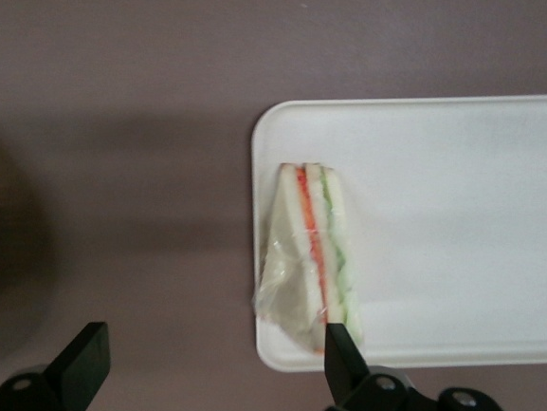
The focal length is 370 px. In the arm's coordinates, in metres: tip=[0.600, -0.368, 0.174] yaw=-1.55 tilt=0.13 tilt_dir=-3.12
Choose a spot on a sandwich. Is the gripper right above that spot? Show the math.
Sandwich: pixel (304, 294)
Where the gripper would land: (232, 211)
Error right in the picture ≈ 0.054 m
Error up in the picture ≈ -0.041 m
Picture right, in the arm's axes = (cos(yaw), sin(yaw)) = (cos(-1.55), sin(-1.55)) = (0.021, -1.000)
Picture up, in the arm's axes = (-sin(yaw), cos(yaw)) = (1.000, 0.021)
Move = error right · picture right + error up · picture up = 0.054 · (0.021, -1.000) + (-0.041) · (1.000, 0.021) = (-0.040, -0.055) m
New position = tip + move = (0.600, -0.368) + (-0.040, -0.055) = (0.560, -0.423) m
Length of the move = √((-0.040)² + (-0.055)²) = 0.068 m
Lined up (within 0.02 m)? 0.068 ≥ 0.02, so no
